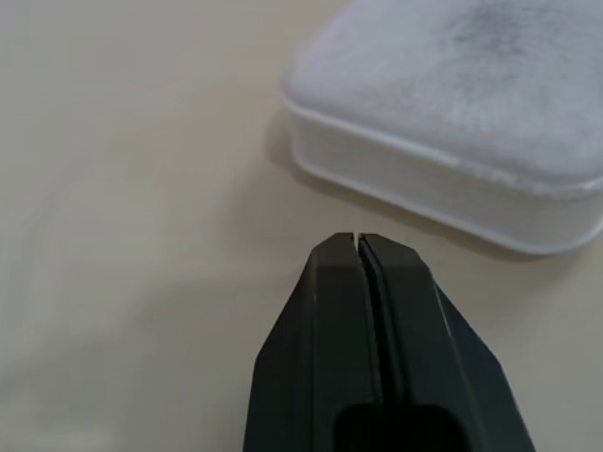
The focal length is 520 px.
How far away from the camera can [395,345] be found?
0.063 meters

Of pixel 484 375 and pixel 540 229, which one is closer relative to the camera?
pixel 484 375

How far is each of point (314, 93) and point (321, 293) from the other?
0.206ft

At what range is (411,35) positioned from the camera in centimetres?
12.0

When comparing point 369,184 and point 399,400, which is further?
point 369,184

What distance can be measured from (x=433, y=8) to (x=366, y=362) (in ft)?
0.325

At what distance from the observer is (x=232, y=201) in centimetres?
14.5

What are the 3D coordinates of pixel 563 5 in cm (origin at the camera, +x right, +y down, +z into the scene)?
(6.2, -5.3, 11.8)

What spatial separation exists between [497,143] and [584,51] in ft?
0.110

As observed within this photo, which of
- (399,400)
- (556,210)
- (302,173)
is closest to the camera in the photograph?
(399,400)

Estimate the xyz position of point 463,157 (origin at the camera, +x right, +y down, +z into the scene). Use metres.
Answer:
(0.033, -0.014, 0.104)

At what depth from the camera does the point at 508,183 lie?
0.330ft

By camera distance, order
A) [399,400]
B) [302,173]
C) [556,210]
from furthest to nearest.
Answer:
1. [302,173]
2. [556,210]
3. [399,400]

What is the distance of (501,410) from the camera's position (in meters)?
0.059

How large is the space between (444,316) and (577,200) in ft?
0.164

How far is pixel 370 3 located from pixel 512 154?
0.204 ft

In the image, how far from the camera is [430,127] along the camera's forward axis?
10.6 centimetres

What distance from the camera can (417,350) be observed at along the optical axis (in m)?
0.061

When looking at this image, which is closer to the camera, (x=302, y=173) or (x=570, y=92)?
(x=570, y=92)

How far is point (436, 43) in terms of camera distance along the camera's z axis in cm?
11.7

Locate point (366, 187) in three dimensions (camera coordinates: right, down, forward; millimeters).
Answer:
(17, -10, 130)

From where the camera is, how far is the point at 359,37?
0.414 ft

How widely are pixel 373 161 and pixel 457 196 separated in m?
0.021
